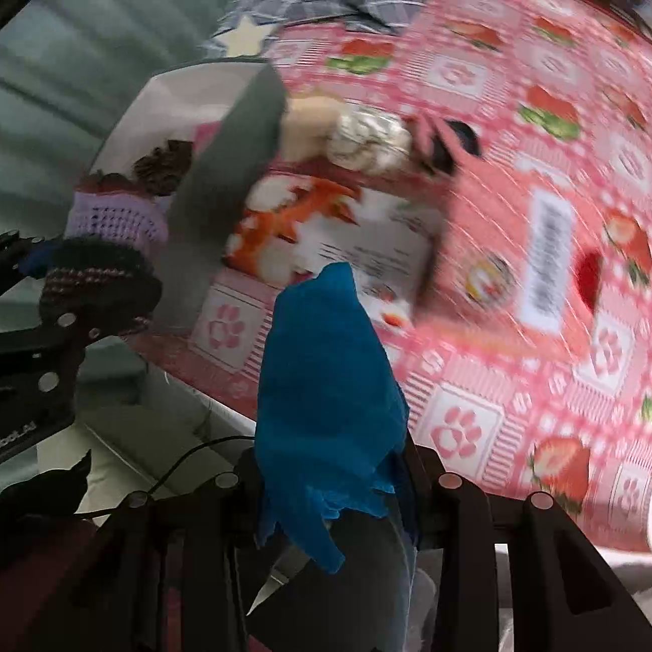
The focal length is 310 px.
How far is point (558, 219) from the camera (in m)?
0.10
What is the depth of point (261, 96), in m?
0.20
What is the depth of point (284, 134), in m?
0.23
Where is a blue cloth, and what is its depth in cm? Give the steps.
Position in the image: (332, 415)
Edges: (258, 412), (406, 422)
Span in the image = √((406 - 258)² + (422 - 412)²) = 148 px
Actual span ≈ 4.5 cm
Depth = focal length · actual span / span in the image = 310 · 4.5 / 148 = 9.4 cm
